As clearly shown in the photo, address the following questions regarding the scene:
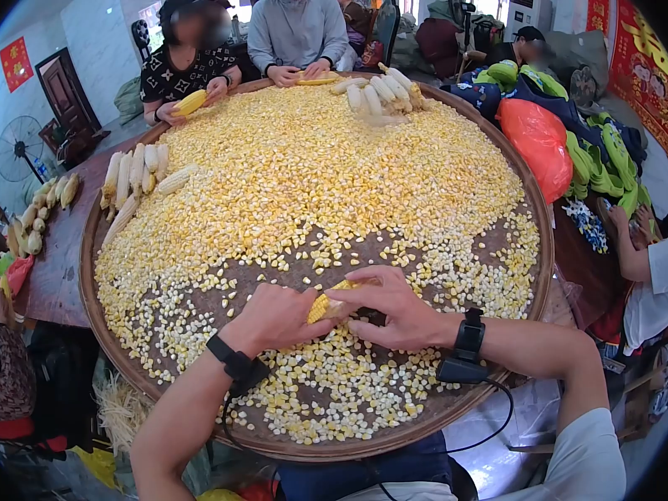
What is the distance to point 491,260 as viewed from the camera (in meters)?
0.437

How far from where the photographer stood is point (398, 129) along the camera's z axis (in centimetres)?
63.1

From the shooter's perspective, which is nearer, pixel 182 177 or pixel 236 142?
pixel 182 177

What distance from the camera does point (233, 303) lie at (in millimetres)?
410

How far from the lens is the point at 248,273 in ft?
1.450

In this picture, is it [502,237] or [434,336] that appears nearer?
[434,336]

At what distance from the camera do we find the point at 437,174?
1.709ft

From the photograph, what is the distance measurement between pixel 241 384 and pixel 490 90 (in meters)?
0.977

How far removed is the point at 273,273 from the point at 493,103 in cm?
81.3

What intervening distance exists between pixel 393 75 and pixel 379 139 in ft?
1.097

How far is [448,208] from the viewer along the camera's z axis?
0.502m

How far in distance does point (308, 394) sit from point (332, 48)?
124.0 cm

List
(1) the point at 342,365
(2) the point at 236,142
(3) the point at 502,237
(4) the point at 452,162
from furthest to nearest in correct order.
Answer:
(2) the point at 236,142
(4) the point at 452,162
(3) the point at 502,237
(1) the point at 342,365

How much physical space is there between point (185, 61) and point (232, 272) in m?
0.995

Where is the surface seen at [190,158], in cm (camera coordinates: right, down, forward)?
(-39.7, -25.6, 60.1)

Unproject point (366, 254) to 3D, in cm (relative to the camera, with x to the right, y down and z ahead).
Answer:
(5.8, 0.8, 45.8)

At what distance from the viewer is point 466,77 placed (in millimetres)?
780

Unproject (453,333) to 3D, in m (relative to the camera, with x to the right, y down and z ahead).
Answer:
(0.158, 0.110, 0.302)

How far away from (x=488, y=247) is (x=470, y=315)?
0.212 metres

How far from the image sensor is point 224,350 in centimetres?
28.8

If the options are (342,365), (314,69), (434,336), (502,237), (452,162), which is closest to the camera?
(434,336)

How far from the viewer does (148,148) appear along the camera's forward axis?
590 millimetres

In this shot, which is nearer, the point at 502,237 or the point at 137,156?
the point at 502,237
